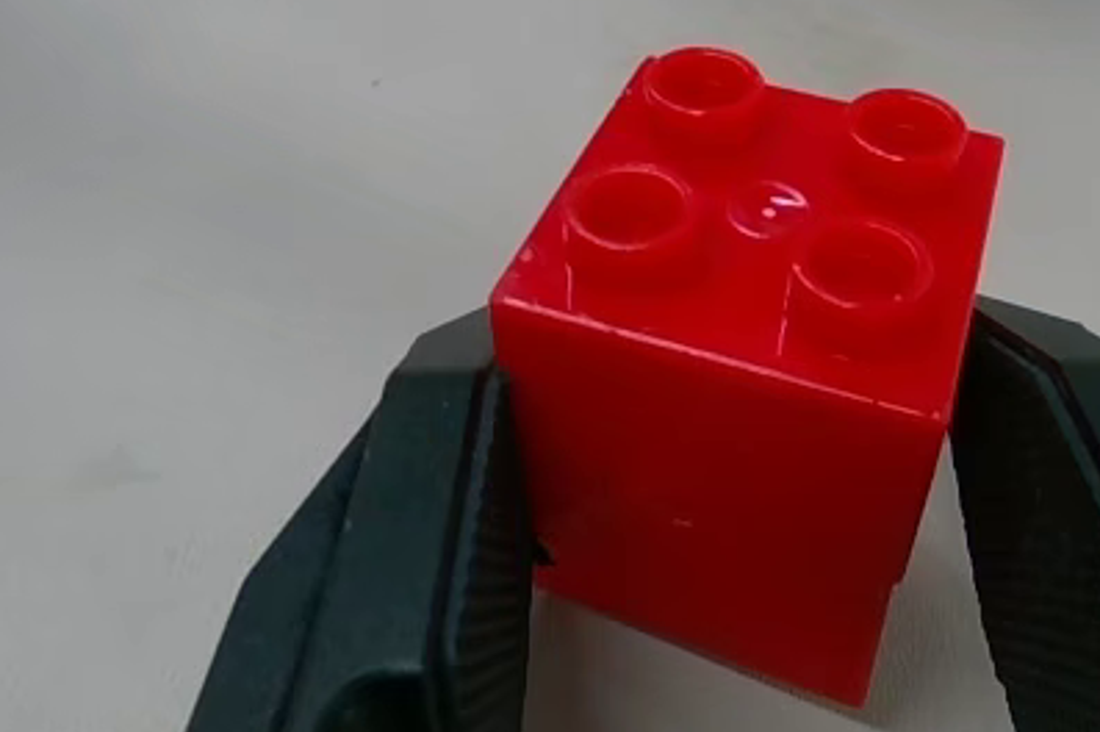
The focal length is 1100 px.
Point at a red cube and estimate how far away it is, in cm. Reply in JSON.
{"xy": [732, 306], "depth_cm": 7.8}
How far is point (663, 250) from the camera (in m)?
0.078
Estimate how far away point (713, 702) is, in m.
0.097
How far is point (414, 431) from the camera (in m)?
0.075
